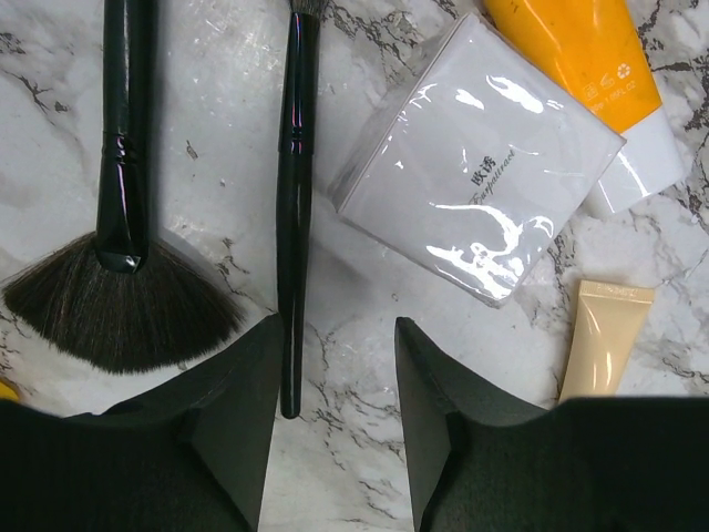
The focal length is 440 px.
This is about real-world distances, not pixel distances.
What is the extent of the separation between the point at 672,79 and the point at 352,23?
119 millimetres

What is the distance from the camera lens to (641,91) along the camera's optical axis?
0.14 m

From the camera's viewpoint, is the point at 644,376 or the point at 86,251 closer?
the point at 86,251

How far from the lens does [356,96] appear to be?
0.481 feet

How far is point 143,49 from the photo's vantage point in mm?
127

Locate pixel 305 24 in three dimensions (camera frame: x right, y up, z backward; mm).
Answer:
(-16, 76, -133)

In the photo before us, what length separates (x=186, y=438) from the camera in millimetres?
66

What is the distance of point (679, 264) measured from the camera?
0.18 metres

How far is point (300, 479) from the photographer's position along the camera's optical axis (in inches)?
7.57

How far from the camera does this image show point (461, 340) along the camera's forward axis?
0.592 ft

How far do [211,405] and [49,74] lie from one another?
12.4cm

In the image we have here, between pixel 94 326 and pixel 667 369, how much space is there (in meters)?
0.24

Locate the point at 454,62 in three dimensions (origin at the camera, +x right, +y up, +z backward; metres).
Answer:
(0.023, 0.050, -0.103)

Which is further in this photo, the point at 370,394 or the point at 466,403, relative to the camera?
the point at 370,394

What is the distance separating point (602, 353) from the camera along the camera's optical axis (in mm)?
175

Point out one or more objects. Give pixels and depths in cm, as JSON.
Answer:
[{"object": "pale tube", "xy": [604, 333], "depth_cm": 17.4}, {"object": "fan brush", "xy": [122, 165], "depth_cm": 13.4}, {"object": "slim black brush", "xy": [295, 223], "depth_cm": 15.0}, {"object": "white box", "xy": [476, 188], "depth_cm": 11.2}, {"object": "orange tube", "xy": [586, 55], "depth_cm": 13.3}]

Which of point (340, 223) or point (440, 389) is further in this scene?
point (340, 223)
